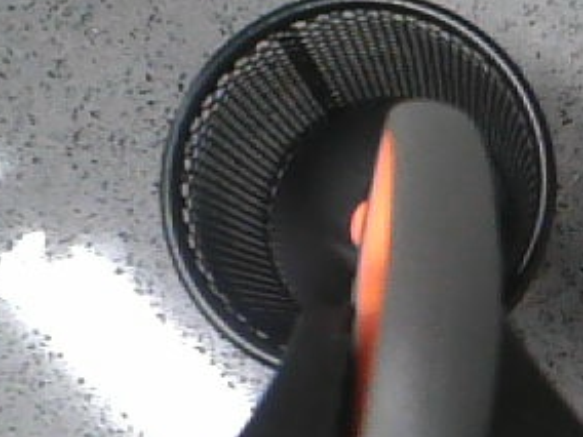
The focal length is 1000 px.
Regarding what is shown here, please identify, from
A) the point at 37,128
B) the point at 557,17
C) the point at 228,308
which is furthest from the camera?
the point at 37,128

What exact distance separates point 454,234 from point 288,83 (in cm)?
18.0

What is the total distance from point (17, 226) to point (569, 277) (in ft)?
0.582

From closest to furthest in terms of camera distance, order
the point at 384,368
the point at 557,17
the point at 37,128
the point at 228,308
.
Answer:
the point at 384,368
the point at 228,308
the point at 557,17
the point at 37,128

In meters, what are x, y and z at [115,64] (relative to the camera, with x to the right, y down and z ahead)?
(-0.058, -0.052, 0.342)

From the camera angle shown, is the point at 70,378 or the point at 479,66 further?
the point at 70,378

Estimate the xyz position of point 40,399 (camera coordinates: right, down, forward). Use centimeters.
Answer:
(-7.7, 5.5, 33.3)

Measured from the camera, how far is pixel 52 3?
13.71 inches

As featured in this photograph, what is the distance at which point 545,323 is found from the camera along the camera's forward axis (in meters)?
0.308

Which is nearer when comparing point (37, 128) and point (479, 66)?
point (479, 66)

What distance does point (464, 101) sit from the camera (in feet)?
0.846

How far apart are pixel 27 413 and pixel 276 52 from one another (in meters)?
0.153

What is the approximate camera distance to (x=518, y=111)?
22.5 cm

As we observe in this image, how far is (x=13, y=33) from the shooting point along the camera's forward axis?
349mm

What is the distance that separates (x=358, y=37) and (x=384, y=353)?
0.174m

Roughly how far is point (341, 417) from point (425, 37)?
16.3 centimetres

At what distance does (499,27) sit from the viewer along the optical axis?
12.64 inches

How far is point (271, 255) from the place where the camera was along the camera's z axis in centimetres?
31.6

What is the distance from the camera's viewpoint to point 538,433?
3.34 inches

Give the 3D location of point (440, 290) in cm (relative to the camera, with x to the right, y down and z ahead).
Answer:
(1.3, 0.6, 8.7)

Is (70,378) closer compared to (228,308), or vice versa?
(228,308)

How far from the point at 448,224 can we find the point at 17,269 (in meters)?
0.267

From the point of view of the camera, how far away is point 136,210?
33.5 cm
